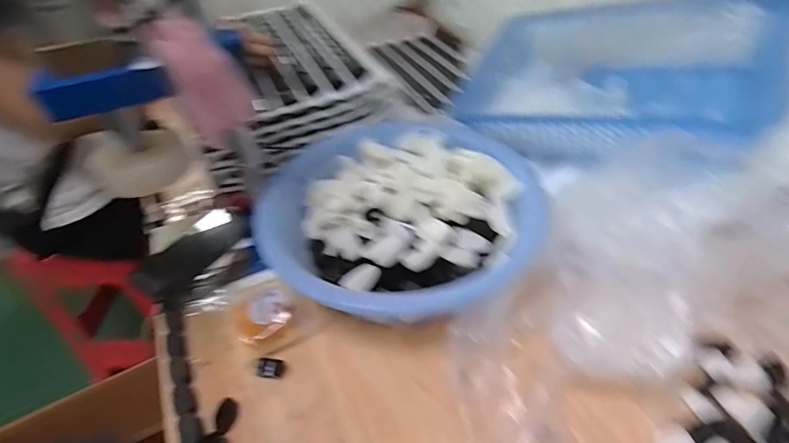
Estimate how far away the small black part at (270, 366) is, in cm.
46.9
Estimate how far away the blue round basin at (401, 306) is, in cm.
56.1
